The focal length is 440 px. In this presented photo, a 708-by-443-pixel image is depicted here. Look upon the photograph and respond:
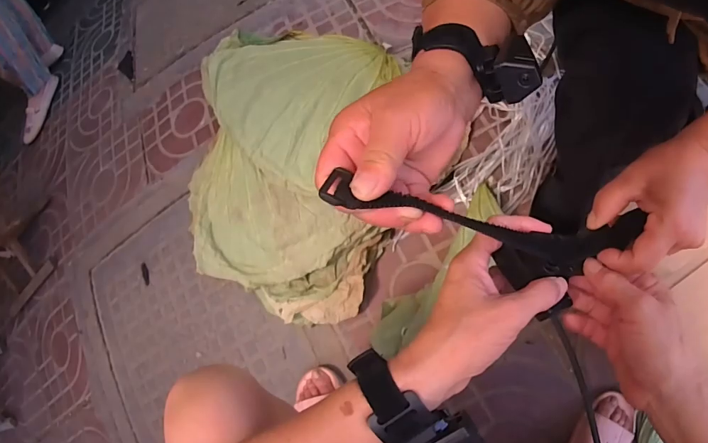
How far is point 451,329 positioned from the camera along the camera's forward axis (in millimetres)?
254

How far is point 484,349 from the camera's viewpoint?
24.6 cm

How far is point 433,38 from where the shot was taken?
0.305 m

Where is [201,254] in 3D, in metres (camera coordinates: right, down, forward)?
(-0.311, 0.059, 0.840)

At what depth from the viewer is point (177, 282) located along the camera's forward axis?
92.7 centimetres

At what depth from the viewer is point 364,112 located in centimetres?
26.7

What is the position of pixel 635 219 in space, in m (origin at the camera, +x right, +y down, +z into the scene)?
(0.207, -0.004, 0.277)

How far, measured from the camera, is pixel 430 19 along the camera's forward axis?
1.150 ft

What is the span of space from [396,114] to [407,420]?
18.4 centimetres

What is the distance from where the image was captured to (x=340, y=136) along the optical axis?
268mm

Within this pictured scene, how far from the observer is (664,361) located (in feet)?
0.700

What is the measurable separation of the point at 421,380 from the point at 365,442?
0.054 meters

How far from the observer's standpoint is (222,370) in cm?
34.3

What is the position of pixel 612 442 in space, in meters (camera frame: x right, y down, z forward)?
(0.377, 0.345, 0.521)
